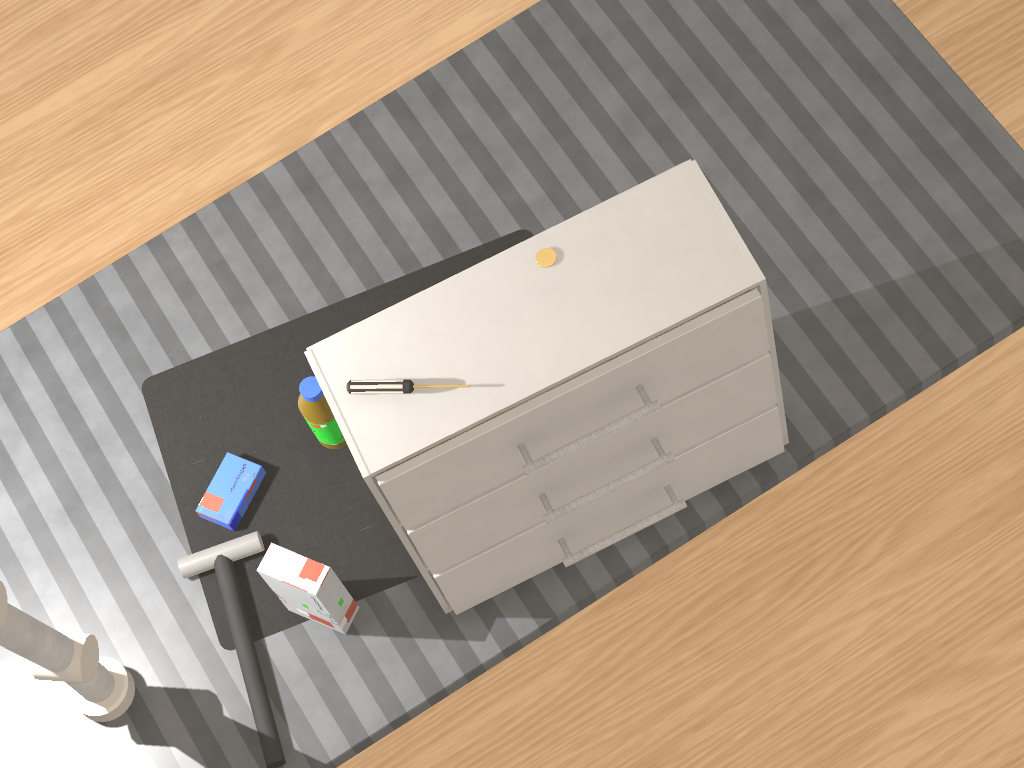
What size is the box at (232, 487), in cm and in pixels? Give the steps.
Physical size ≈ 9.2 cm
Endpoints: (214, 522), (247, 460)
Apparent size = √((247 − 214)² + (522 − 460)²) = 70 px
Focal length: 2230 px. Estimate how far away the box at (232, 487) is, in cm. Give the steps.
Distance from the camera = focal length × physical size ÷ apparent size = 2230 × 9.2 ÷ 70 = 293.1 cm
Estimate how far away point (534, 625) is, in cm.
280.9
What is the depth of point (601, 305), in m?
2.455
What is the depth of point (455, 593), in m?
2.762
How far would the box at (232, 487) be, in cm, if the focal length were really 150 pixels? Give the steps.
Distance from the camera = focal length × physical size ÷ apparent size = 150 × 9.2 ÷ 70 = 19.7 cm
